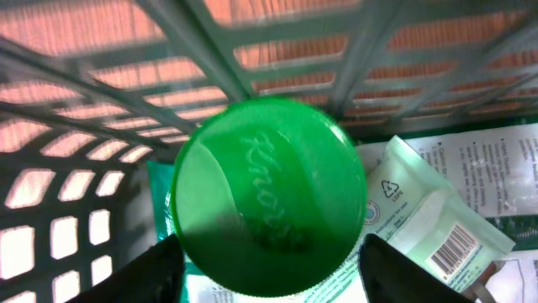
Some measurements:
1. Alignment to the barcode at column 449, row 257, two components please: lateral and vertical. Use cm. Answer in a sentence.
In the plane perpendicular to the gripper's axis, the tool must move to align with the barcode at column 449, row 257 by 9.7 centimeters right and 4.3 centimeters down.
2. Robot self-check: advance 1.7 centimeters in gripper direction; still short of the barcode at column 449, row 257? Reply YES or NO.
YES
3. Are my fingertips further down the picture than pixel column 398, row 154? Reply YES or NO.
YES.
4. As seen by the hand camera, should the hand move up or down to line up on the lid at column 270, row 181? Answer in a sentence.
For pointing at the lid at column 270, row 181, the required shift in the wrist image is up.
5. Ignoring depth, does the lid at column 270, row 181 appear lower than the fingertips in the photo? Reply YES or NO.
NO.
